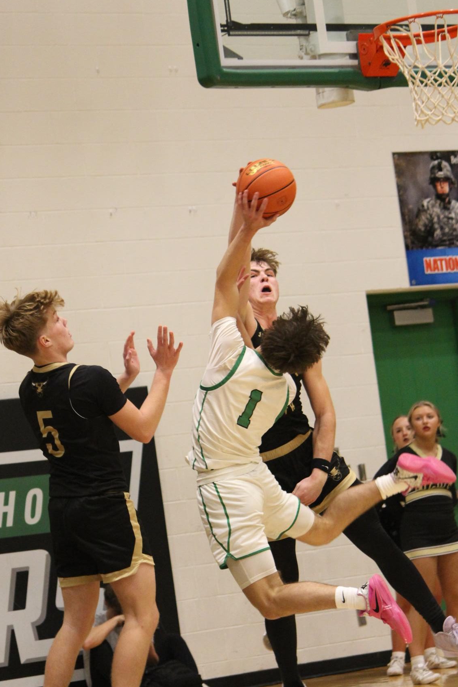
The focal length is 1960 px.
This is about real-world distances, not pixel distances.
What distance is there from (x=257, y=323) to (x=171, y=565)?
13.3 ft

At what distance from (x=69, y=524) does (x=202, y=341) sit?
5852 millimetres

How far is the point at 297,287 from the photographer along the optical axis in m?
14.5

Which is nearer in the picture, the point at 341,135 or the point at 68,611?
the point at 68,611

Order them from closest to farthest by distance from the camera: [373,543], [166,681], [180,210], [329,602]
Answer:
1. [329,602]
2. [373,543]
3. [166,681]
4. [180,210]

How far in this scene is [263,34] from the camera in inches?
417

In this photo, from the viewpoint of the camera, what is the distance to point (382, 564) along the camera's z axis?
914 centimetres

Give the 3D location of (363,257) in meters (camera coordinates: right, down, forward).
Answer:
(1.02, -0.65, 14.93)

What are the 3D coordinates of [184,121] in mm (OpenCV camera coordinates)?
(-329, -1623, 14315)

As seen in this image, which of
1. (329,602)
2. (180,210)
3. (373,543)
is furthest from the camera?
(180,210)

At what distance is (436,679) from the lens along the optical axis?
1148 centimetres

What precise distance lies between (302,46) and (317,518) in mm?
3305

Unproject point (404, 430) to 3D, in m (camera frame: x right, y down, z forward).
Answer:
(1.23, 0.62, 13.80)

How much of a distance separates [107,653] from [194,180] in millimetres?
3888

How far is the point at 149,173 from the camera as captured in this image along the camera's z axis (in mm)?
14077

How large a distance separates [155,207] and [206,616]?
2941 millimetres

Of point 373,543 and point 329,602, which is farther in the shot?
point 373,543

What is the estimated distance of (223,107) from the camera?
14.6m

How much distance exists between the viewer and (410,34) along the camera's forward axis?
10.7m

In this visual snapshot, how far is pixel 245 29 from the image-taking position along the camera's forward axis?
10490 mm

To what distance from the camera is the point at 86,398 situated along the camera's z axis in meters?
8.17

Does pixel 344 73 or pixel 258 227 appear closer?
pixel 258 227

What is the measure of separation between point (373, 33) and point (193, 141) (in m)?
3.58
